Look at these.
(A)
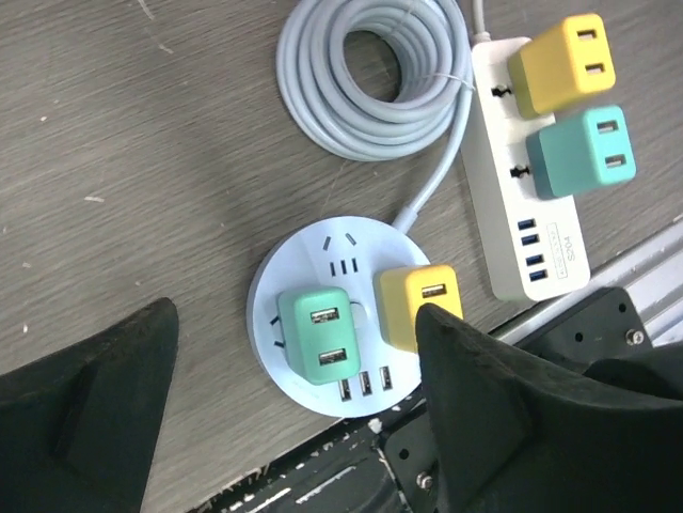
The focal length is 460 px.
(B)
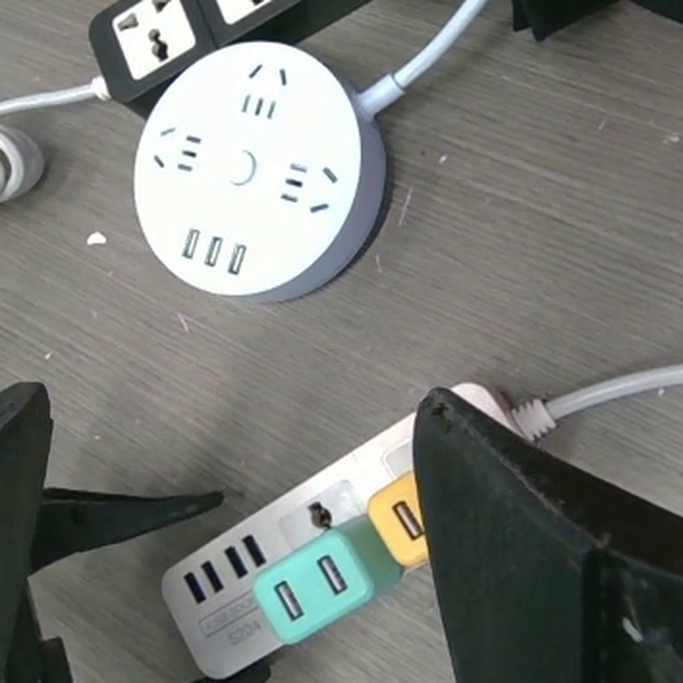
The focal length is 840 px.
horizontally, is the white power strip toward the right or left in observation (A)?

right

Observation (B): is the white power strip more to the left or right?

left

